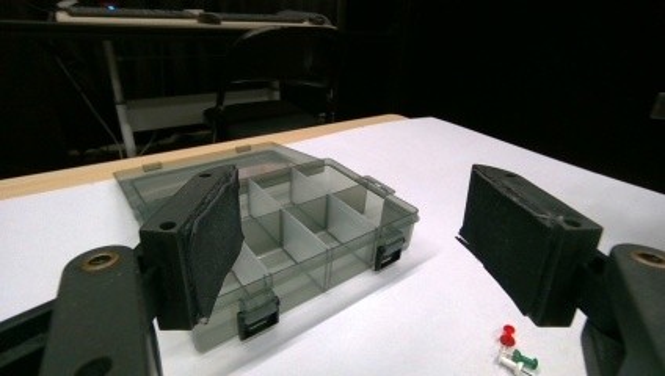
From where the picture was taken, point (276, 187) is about 35 centimeters away.
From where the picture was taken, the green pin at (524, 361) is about 22 centimeters away.
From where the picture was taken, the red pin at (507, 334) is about 23 centimeters away.
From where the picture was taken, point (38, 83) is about 136 centimeters away.
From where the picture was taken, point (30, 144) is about 142 centimeters away.
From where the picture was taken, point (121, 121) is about 145 centimeters away.
